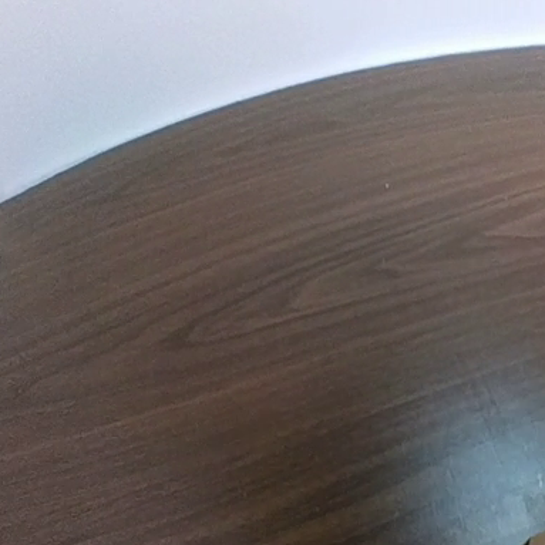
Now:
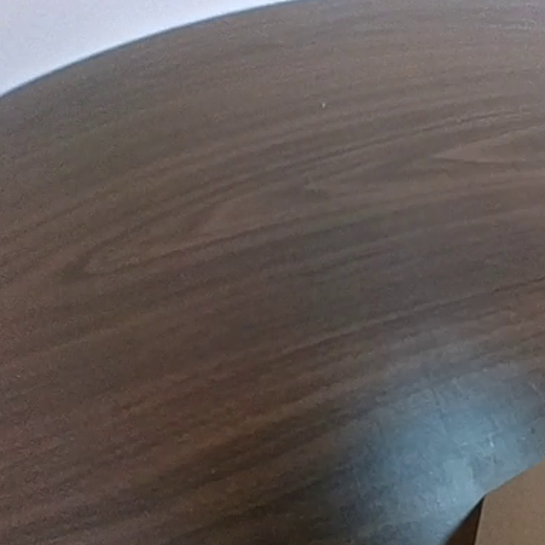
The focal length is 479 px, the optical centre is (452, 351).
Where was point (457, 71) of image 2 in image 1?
[502, 146]
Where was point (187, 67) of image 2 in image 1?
[257, 144]
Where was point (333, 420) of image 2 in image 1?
[414, 467]
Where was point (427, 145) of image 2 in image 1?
[480, 223]
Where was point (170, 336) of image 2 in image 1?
[273, 398]
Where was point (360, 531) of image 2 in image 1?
out of view
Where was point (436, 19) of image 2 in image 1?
[479, 89]
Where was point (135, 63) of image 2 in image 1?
[207, 137]
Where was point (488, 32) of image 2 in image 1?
[527, 100]
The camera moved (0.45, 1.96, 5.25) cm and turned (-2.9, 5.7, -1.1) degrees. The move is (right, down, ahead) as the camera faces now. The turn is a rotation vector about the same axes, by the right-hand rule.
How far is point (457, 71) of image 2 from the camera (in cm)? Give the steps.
In image 1: (502, 146)
Lens distortion: too large to triangulate
Depth ≈ 32.6 cm
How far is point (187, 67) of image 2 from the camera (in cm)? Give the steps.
In image 1: (257, 144)
Lens distortion: too large to triangulate
Depth ≈ 29.5 cm
